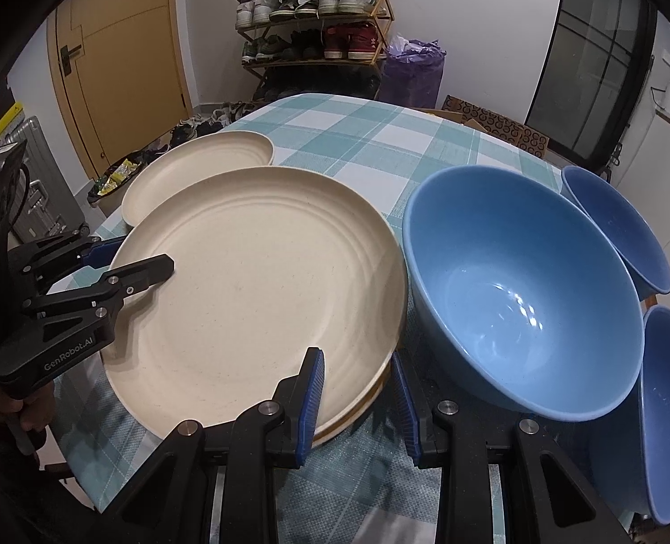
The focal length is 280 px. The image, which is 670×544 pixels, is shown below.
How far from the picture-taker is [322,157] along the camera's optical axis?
1.055ft

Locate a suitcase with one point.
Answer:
(40, 182)

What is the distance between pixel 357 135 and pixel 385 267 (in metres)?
0.286

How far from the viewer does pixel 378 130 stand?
37.6 cm

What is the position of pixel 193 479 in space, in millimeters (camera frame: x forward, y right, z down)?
(47, -37, 51)

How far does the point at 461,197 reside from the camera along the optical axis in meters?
0.164

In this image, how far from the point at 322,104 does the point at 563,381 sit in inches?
21.59

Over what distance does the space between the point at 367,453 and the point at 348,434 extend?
0.016m

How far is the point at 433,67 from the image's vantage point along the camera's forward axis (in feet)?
2.363

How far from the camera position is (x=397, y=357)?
10.5cm

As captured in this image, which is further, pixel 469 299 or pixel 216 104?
pixel 216 104

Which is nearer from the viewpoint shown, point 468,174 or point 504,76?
point 468,174

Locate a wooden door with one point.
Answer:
(121, 70)

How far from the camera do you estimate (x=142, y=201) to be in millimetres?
270

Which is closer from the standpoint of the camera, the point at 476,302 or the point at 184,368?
the point at 184,368

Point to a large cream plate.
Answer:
(263, 293)

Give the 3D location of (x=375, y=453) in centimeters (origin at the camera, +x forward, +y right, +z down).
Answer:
(13.2, 2.2, 10.5)

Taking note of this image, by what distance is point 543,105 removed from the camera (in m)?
1.121

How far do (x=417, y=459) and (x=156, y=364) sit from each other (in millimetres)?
153

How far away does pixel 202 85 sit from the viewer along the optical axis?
1523mm
